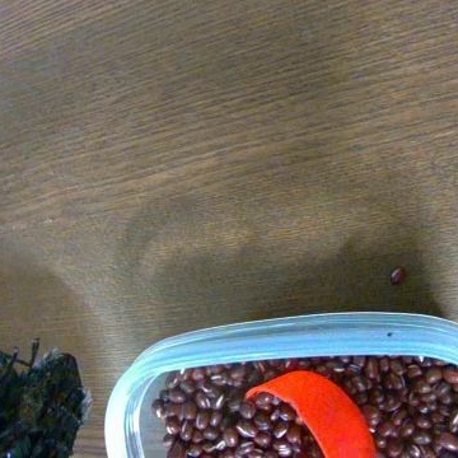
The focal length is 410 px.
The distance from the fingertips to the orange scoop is 3 inches.
